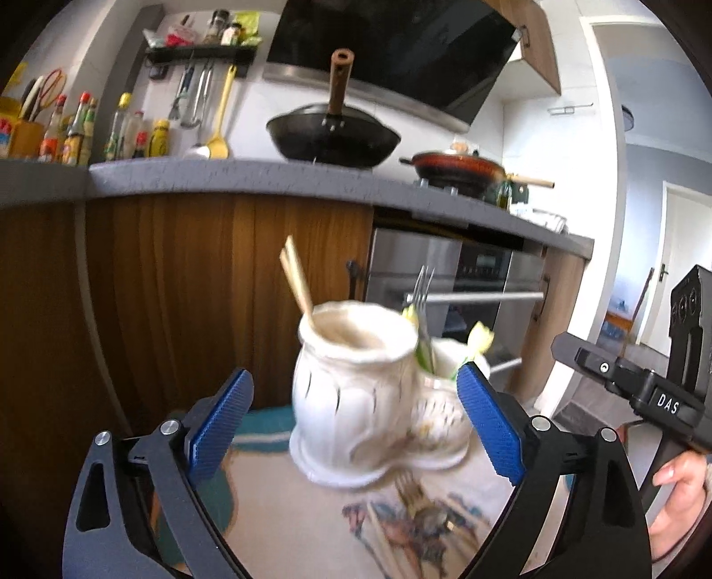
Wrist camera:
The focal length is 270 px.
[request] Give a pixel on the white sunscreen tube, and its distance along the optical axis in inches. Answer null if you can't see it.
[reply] null
